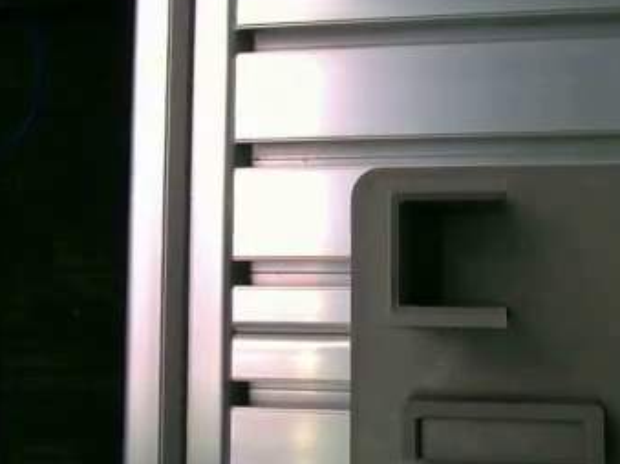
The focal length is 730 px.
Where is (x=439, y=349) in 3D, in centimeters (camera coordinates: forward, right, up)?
(22.4, 4.1, -3.7)

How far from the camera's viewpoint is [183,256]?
25.0cm

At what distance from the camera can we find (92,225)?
1.250 metres

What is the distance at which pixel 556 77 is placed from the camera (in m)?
0.223

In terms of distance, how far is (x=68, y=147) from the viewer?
125.7 centimetres

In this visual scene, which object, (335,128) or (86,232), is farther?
(86,232)

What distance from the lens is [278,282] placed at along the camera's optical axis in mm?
244

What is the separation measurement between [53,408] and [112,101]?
20.61 inches

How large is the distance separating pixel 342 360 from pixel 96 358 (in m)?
1.087

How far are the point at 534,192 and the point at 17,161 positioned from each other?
1.197m

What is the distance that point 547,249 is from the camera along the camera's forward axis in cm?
21.9

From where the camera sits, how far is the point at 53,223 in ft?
4.131

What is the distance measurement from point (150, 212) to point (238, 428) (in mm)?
76

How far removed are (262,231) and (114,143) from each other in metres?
1.063

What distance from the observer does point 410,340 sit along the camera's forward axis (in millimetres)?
224

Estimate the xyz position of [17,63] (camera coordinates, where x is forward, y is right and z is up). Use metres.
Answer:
(1.273, -0.497, 0.290)

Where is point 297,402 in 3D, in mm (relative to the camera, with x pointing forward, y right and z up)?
(241, -4, -56)

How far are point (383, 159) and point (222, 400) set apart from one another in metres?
0.094

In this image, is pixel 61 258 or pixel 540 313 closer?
pixel 540 313

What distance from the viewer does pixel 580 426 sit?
21.8 centimetres

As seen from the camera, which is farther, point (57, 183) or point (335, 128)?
point (57, 183)
